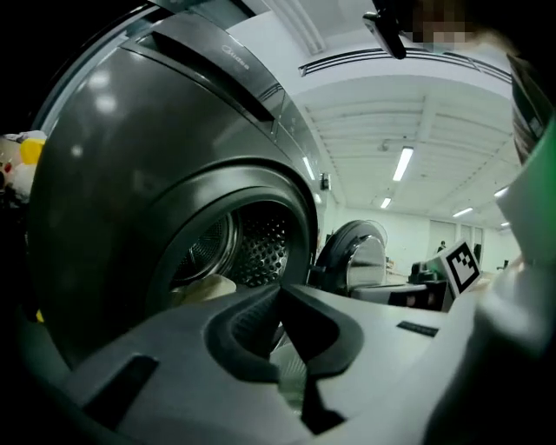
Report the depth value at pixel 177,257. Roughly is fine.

Approximately 4 inches

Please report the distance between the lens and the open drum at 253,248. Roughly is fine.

Approximately 23 inches

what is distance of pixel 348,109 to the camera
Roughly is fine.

Approximately 58 inches

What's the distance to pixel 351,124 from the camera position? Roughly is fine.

Approximately 69 inches

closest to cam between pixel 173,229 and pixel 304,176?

Pixel 173,229

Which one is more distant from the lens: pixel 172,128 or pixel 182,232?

Pixel 182,232

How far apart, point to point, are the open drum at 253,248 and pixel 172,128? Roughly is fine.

Approximately 22 inches

